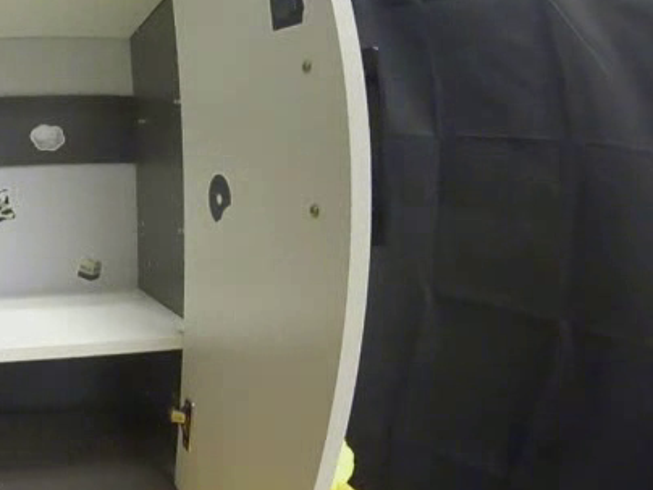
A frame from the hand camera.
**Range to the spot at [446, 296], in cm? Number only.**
115.1

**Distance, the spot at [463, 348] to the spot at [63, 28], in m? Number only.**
1.025

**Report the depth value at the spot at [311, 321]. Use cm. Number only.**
31.8

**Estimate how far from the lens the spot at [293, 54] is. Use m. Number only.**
0.316

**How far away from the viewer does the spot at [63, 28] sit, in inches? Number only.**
23.7

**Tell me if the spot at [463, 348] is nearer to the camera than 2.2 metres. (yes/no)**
Yes.

